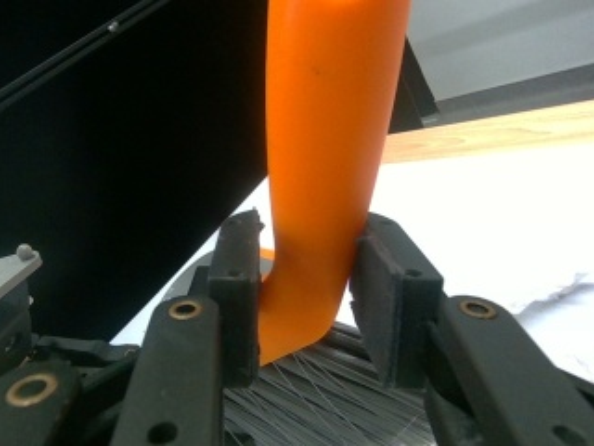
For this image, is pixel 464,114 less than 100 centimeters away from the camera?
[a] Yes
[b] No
b

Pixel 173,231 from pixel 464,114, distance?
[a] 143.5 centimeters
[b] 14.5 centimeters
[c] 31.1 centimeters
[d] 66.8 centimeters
a

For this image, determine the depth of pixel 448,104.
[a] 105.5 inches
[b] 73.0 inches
b

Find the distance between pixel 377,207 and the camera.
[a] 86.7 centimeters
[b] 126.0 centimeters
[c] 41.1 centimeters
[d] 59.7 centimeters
c

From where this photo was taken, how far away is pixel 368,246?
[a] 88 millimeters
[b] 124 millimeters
a

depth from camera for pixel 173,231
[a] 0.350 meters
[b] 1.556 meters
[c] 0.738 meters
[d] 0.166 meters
c

